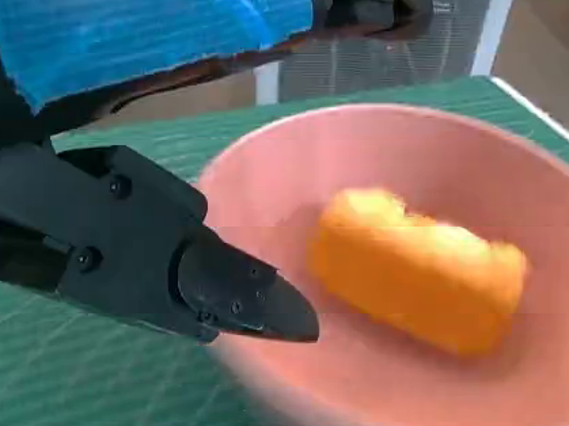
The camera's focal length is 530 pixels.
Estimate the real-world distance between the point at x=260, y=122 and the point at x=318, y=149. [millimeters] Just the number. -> 181
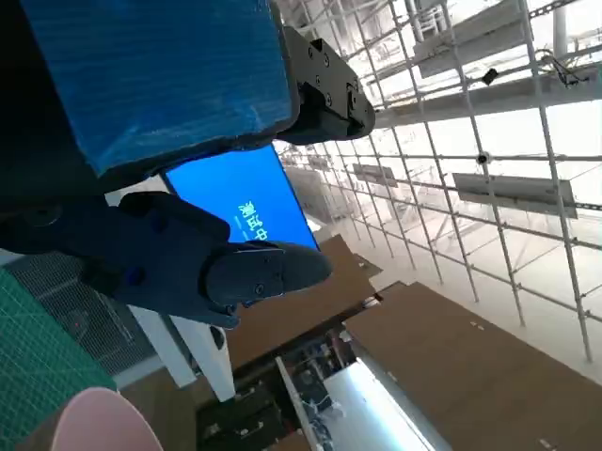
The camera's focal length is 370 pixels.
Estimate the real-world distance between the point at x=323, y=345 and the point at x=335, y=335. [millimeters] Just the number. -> 130
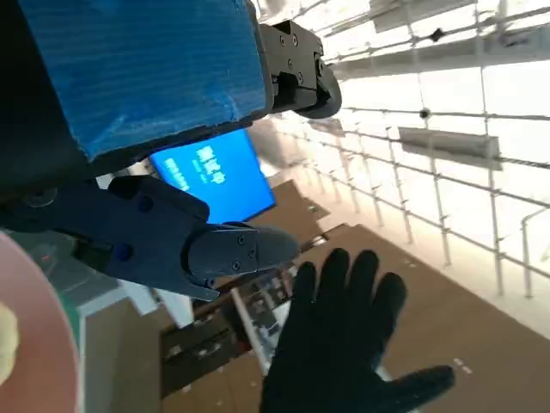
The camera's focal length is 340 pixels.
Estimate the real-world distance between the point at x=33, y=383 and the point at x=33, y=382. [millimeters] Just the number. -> 1
